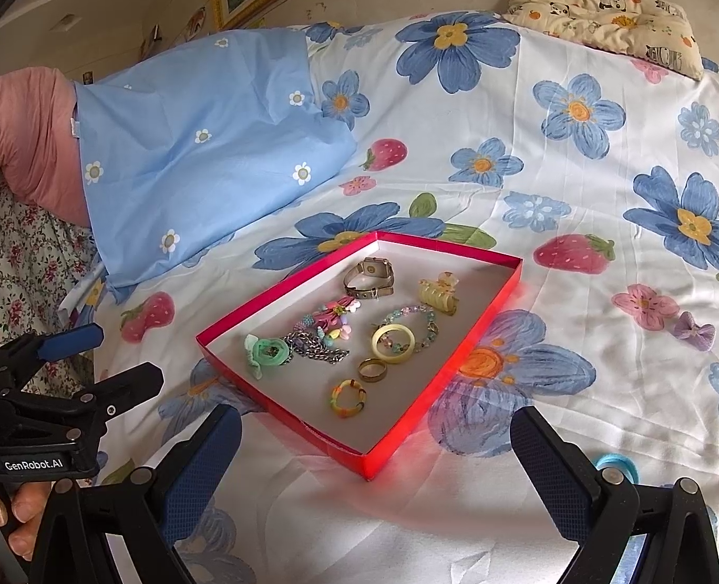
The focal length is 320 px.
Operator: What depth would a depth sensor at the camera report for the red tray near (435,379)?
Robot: 19.8 centimetres
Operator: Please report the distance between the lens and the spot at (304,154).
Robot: 67.4 centimetres
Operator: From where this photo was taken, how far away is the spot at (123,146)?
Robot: 52.6 centimetres
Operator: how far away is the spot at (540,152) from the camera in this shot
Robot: 49.6 centimetres
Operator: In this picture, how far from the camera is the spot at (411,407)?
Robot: 17.8 centimetres
